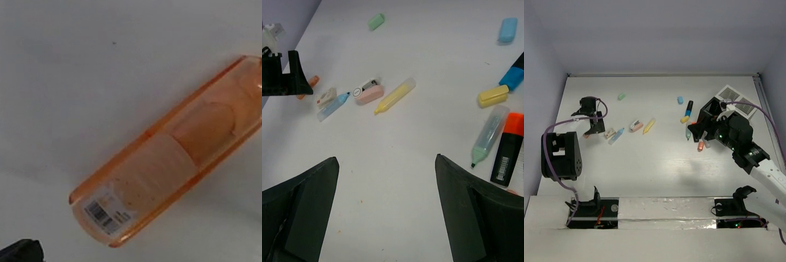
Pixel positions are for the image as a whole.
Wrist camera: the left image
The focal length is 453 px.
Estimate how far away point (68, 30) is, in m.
0.155
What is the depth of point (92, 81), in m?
0.159
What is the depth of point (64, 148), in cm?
17.0
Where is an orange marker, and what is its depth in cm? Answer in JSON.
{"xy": [178, 150], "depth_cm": 14.8}
